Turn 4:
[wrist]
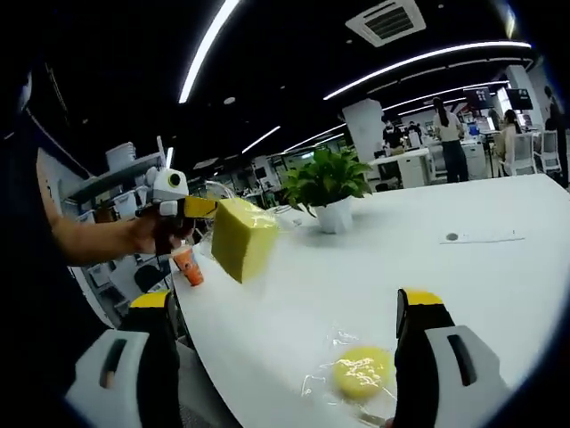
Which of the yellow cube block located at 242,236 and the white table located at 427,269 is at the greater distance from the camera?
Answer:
The white table.
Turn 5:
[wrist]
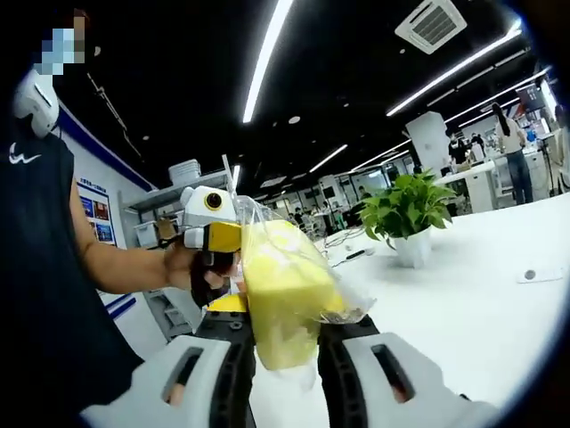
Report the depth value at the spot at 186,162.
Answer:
Approx. 220.1 centimeters.
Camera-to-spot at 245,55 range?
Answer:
Approx. 153.7 centimeters.
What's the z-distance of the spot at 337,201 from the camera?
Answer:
Approx. 575.5 centimeters.
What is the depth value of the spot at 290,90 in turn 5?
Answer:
Approx. 243.6 centimeters.
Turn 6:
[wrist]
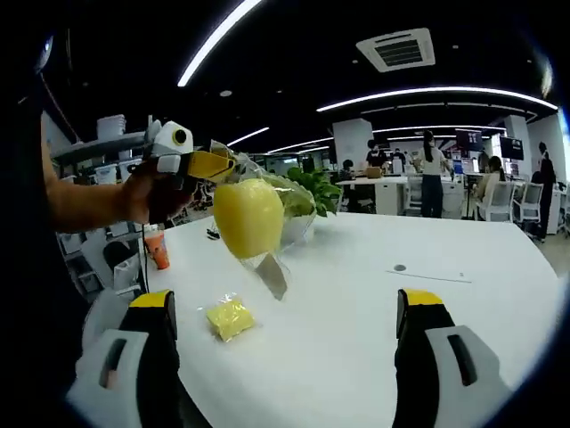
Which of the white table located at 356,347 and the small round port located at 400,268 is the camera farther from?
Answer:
The small round port.
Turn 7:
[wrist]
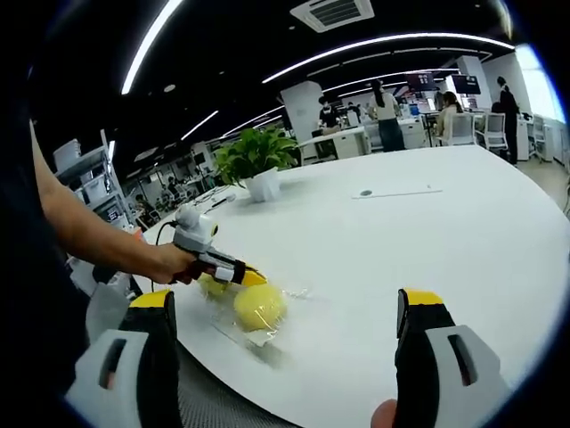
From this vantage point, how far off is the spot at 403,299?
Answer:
Approx. 8.4 centimeters.
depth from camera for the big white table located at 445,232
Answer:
Approx. 27.3 centimeters.
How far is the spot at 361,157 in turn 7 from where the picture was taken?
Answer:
Approx. 105.5 centimeters.
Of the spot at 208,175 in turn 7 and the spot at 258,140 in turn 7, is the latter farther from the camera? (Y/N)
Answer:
N.
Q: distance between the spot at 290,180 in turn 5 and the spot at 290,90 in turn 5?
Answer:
Approx. 381.9 centimeters.
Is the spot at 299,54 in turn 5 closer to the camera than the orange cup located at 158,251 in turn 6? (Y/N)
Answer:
N.
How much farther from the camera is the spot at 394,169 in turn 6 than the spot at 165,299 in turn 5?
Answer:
233.0 centimeters.
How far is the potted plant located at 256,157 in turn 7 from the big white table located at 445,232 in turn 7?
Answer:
Approx. 68.7 centimeters.
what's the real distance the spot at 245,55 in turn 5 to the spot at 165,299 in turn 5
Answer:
Approx. 334.6 centimeters.
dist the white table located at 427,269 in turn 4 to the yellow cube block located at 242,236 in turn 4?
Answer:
Approx. 40.1 centimeters.
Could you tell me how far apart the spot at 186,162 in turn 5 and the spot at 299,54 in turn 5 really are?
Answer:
Approx. 202.5 centimeters.
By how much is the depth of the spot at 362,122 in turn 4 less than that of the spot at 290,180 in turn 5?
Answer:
156.0 centimeters.
